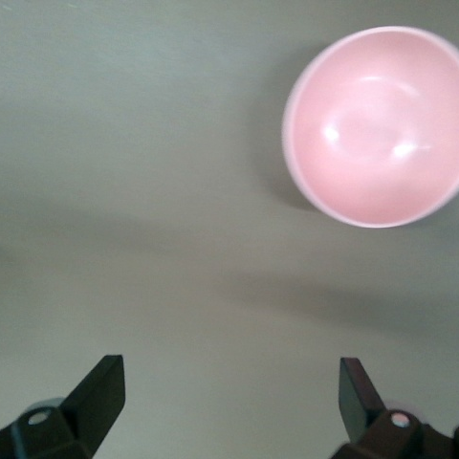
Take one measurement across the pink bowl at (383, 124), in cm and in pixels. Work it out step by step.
Real size ≈ 13.6 cm
Edge pixels: (385, 27), (385, 227)
Apparent size = 227 - 27 = 200 px
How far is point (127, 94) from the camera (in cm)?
31.7
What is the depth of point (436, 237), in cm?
33.0
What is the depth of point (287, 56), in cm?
29.7
